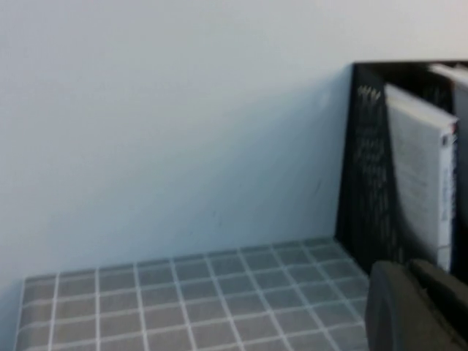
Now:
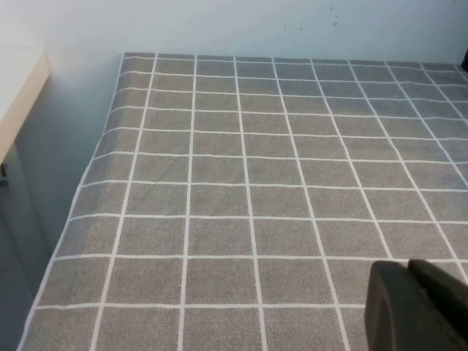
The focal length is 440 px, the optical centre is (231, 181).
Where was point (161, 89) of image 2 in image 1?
[65, 318]
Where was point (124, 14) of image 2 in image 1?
[23, 245]
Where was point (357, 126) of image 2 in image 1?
[254, 328]
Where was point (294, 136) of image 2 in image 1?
out of view
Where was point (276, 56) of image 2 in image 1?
[175, 255]
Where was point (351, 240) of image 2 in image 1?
out of view
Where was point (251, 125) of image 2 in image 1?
[157, 346]
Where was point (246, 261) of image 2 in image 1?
out of view
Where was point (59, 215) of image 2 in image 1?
out of view
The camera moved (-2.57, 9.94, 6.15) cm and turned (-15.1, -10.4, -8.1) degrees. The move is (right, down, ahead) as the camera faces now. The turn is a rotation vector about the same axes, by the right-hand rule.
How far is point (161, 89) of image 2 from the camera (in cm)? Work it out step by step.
Same point in image 1: (65, 318)
Lens distortion: small
Without the rotation = (65, 318) rotated by (15.1, 10.4, 8.1) degrees = (148, 177)
Disparity in y = 177 − 89 = 88 px
Pixels from centre = 177 − 181 = -4 px
Depth = (focal length × move down − pixels from centre × move ahead) / disparity = (440 × 9.94 − (-4) × 6.15) / 88 = (4373.6 − (-24.6)) / 88 = 4398.2 / 88 = 50.0 cm
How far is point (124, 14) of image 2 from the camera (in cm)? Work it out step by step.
Same point in image 1: (23, 245)
Lens distortion: small
Without the rotation = (23, 245) rotated by (15.1, 10.4, 8.1) degrees = (115, 105)
Disparity in y = 105 − 14 = 91 px
Pixels from centre = 105 − 181 = -76 px
Depth = (focal length × move down − pixels from centre × move ahead) / disparity = (440 × 9.94 − (-76) × 6.15) / 91 = (4373.6 − (-467.4)) / 91 = 4841 / 91 = 53.2 cm
